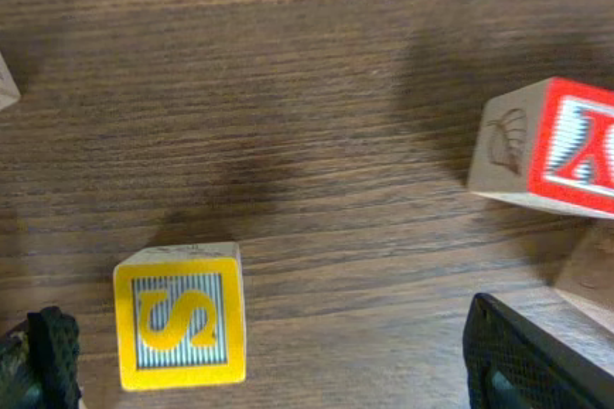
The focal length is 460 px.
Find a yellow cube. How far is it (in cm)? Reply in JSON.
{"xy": [177, 282], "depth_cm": 11.2}
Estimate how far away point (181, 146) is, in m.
0.147
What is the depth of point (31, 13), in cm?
14.8
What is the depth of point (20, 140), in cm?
14.6
